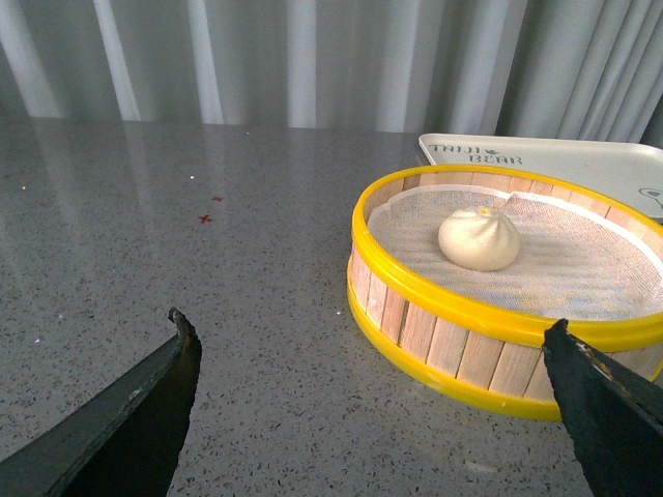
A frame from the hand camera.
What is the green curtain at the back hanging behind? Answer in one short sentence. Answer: The curtain is grey, not green, and it hangs behind the speckled tabletop.
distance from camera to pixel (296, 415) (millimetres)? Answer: approx. 225 mm
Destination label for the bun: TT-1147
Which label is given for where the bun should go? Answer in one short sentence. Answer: The bun should go to the place labelled TT-1147.
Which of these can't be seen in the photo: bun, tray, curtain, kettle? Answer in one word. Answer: Kettle
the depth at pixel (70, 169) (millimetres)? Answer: approx. 509 mm
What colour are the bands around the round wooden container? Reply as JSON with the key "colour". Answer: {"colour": "yellow"}
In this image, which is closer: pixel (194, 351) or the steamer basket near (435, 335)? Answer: pixel (194, 351)
